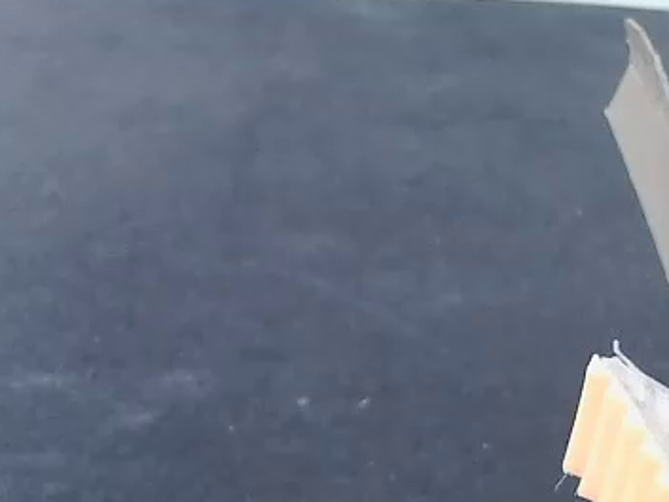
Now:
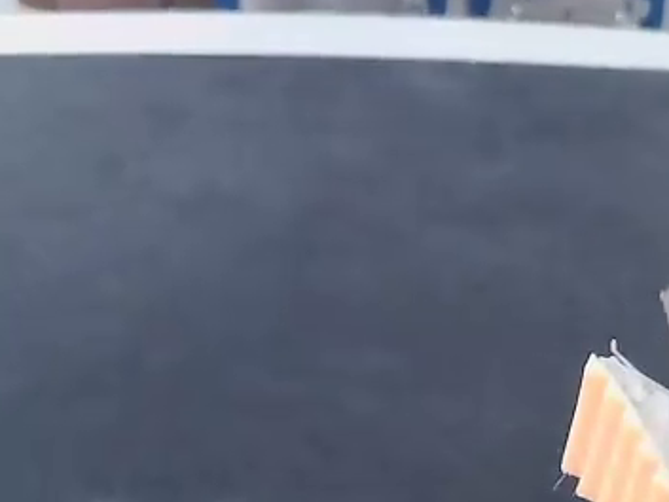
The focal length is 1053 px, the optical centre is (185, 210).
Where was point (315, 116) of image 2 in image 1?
[259, 41]
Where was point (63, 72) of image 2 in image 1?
[5, 11]
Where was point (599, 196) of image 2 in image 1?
[551, 106]
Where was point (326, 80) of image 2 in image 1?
[269, 11]
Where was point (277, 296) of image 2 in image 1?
[225, 190]
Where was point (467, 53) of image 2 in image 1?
out of view
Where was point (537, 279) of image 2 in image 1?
[491, 175]
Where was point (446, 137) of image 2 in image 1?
[392, 57]
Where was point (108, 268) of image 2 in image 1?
[53, 170]
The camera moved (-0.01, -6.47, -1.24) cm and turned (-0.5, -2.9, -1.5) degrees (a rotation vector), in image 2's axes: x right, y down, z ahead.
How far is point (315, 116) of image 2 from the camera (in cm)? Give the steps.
Same point in image 1: (259, 41)
Lens distortion: small
Without the rotation = (259, 41) rotated by (0.5, 2.9, 1.5) degrees = (317, 33)
Parallax in y = 33 - 116 = -83 px
Pixels from centre = 33 - 210 = -177 px
Depth = (focal length · move down - pixels from centre · move ahead) / parallax = (1053 · (-6.47) - (-177) · (-1.24)) / (-83) = (-6812.91 - 219.48) / (-83) = -7032.39 / (-83) = 84.7 cm
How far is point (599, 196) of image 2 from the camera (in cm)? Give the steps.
Same point in image 1: (551, 106)
Lens distortion: too large to triangulate
Depth ≈ 72.9 cm
